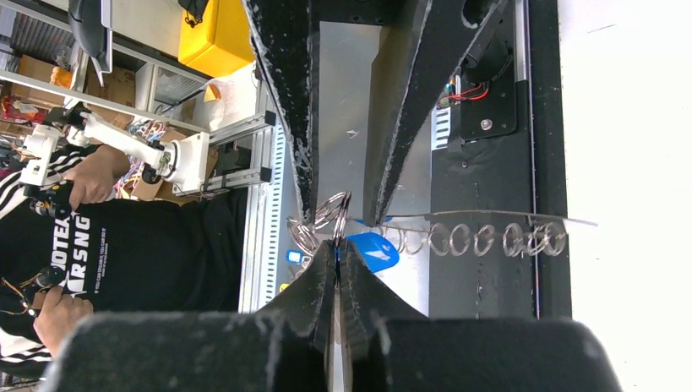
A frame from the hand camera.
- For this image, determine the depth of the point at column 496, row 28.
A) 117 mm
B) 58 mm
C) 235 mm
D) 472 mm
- D)
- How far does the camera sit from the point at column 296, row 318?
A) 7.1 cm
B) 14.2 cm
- A)
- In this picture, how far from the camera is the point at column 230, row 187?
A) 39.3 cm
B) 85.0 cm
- B)
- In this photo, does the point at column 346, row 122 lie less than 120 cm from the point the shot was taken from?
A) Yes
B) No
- A)
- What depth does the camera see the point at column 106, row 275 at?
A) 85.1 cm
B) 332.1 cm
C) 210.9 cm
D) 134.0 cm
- A)
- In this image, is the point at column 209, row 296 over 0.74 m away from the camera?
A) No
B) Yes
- B)
